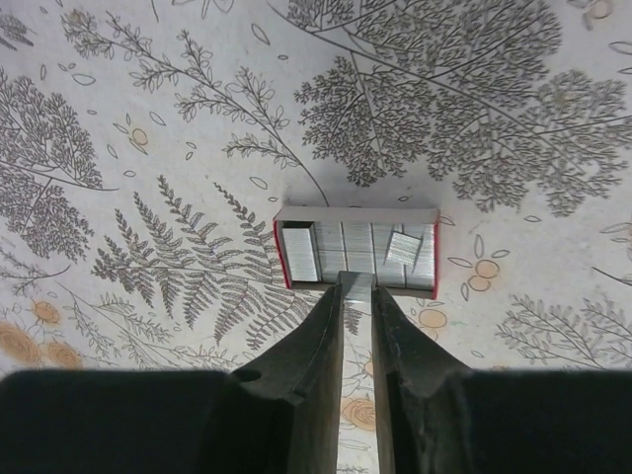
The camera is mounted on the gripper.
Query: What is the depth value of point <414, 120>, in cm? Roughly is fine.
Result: 15
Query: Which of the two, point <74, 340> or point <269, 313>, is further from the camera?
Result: point <74, 340>
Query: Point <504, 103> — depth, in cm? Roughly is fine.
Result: 14
